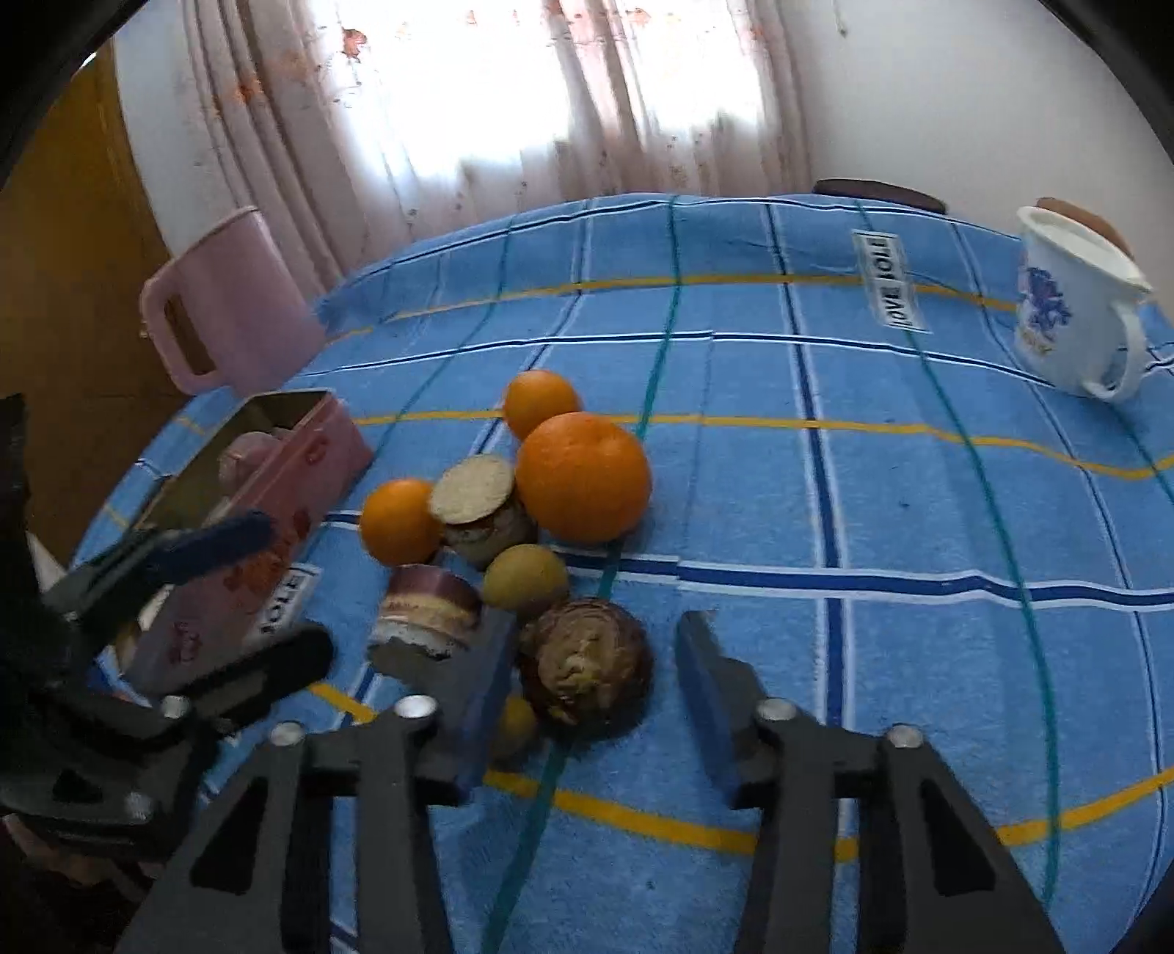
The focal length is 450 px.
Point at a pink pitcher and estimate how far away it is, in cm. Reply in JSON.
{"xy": [250, 316], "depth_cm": 35.4}
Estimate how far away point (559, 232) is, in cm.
33.2
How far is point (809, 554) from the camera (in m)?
0.135
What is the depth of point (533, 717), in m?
0.110
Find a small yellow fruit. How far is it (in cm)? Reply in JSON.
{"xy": [523, 581], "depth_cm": 13.6}
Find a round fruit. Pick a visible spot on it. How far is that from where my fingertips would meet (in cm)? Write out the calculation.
Where the fingertips would meet: at (595, 629), depth ≈ 12.9 cm
Round fruit: at (585, 478), depth ≈ 14.3 cm
Forward = object depth - fingertip depth = 14.3 - 12.9 = 1.4 cm
Right of the fingertips ≈ -0.3 cm
Down from the fingertips ≈ -4.5 cm
Straight-line distance = sqrt(forward^2 + right^2 + down^2) = sqrt(1.4^2 + (-0.3)^2 + (-4.5)^2) = 4.7 cm
